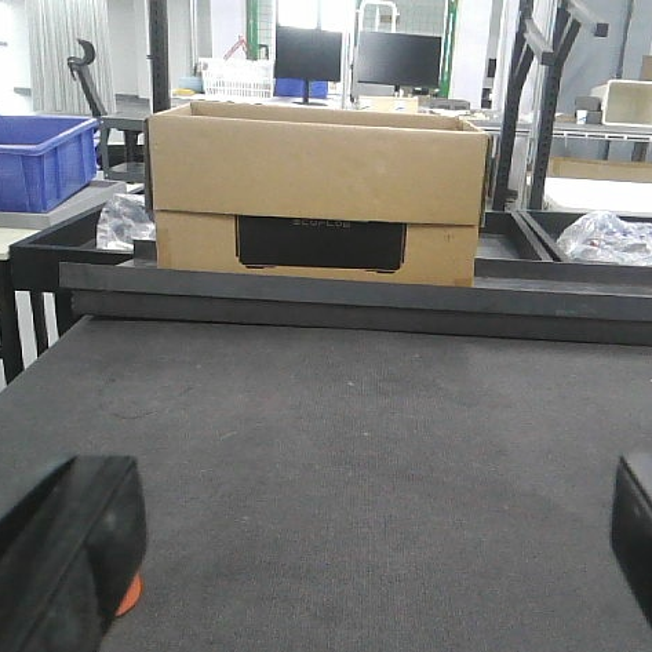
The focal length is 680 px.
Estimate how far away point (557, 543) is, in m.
0.585
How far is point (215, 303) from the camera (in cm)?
97.2
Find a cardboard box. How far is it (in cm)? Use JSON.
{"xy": [313, 186], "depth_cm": 95.9}
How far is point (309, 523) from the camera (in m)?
0.589
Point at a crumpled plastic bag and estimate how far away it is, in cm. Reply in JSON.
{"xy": [616, 239], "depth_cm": 177.0}
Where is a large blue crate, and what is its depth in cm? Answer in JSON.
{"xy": [17, 155], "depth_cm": 151.5}
